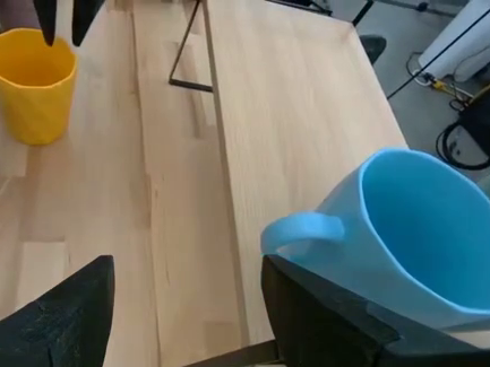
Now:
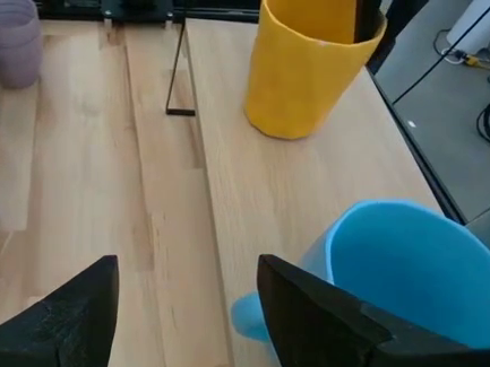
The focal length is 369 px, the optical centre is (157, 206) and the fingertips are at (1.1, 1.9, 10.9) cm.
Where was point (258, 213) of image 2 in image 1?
[269, 172]
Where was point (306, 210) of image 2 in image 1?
[311, 171]
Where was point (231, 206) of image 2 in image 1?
[244, 162]
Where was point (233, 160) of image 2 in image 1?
[247, 121]
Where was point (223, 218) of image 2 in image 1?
[237, 172]
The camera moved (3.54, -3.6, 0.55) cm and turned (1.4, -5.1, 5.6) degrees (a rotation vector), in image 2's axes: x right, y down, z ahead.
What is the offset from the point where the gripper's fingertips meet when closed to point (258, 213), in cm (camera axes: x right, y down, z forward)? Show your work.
In image 1: (269, 172)
Lens distortion: small
Without the rotation = (269, 172) rotated by (-1.4, 5.1, -5.6) degrees = (302, 167)
Disparity in y = 167 - 213 = -46 px
Pixels from centre = 167 - 206 = -39 px
Depth = (focal length * move down - pixels from centre * move ahead) / disparity = (369 * (-3.6) - (-39) * 0.55) / (-46) = (-1328.4 - (-21.45)) / (-46) = -1306.95 / (-46) = 28.4 cm
Right of the camera = (x - centre x) * depth / focal length = (258 - 157) * 28.4 / 369 = 7.8 cm
Down from the camera = (y - centre y) * depth / focal length = (213 - 206) * 28.4 / 369 = 0.5 cm
Offset = (right, down, depth) - fingertips = (7.8, 0.5, 28.4) - (1.1, 1.9, 10.9) = (6.7, -1.4, 17.5) cm
Would closing now pinch that exact spot? no
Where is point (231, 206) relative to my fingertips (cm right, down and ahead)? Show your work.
In image 1: (244, 162)
Lens distortion: small
Without the rotation = (244, 162) rotated by (-1.4, 5.1, -5.6) degrees = (275, 160)
Disparity in y = 160 - 206 = -46 px
Pixels from centre = 160 - 206 = -46 px
Depth = (focal length * move down - pixels from centre * move ahead) / disparity = (369 * (-3.6) - (-46) * 0.55) / (-46) = (-1328.4 - (-25.3)) / (-46) = -1303.1 / (-46) = 28.3 cm
Right of the camera = (x - centre x) * depth / focal length = (231 - 157) * 28.3 / 369 = 5.7 cm
Down from the camera = (y - centre y) * depth / focal length = (206 - 206) * 28.3 / 369 = 0.0 cm
Offset = (right, down, depth) - fingertips = (5.7, 0.0, 28.3) - (1.1, 1.9, 10.9) = (4.6, -1.9, 17.4) cm
Would closing now pinch that exact spot? no
